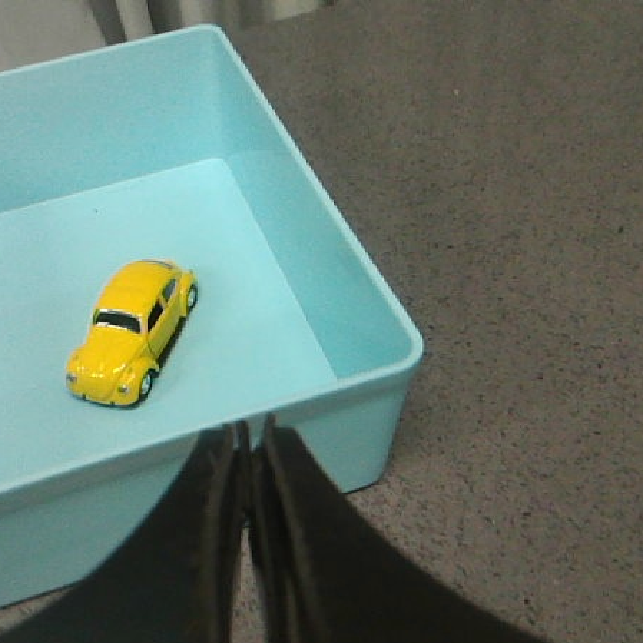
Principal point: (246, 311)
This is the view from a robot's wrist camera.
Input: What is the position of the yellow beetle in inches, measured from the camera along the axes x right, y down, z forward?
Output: (-2.1, -0.4, 15.4)
